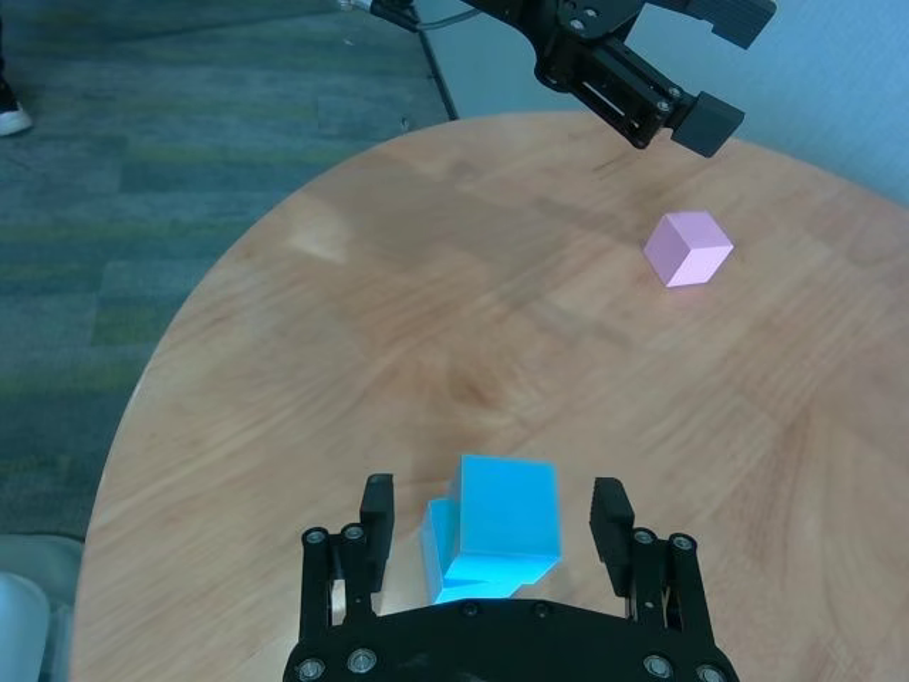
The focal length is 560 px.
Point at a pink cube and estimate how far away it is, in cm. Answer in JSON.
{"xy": [688, 247], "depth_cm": 30.4}
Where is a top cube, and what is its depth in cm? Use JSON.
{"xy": [509, 509], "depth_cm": 16.0}
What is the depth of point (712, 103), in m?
0.200
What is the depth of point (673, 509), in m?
0.242
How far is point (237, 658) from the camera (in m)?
0.184
